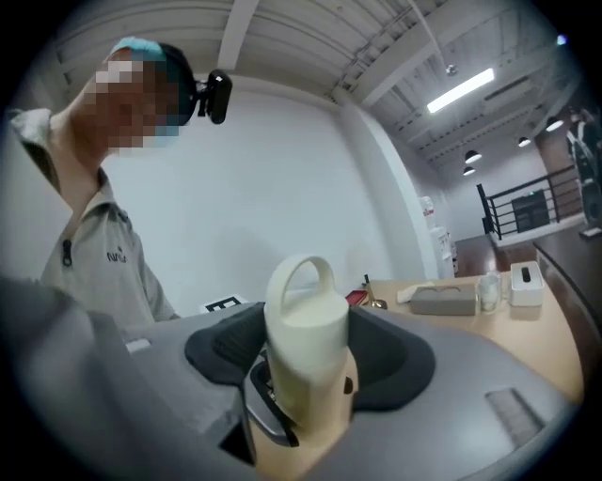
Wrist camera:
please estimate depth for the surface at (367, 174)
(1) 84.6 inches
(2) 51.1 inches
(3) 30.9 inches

(2) 51.1 inches

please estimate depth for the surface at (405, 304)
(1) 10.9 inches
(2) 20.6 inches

(2) 20.6 inches

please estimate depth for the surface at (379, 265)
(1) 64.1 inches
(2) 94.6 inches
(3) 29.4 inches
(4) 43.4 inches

(4) 43.4 inches

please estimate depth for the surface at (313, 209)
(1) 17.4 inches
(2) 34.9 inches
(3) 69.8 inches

(2) 34.9 inches

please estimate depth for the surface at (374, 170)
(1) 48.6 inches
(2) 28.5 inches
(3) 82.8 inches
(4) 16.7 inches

(1) 48.6 inches

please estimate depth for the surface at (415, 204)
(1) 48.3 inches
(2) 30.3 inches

(1) 48.3 inches

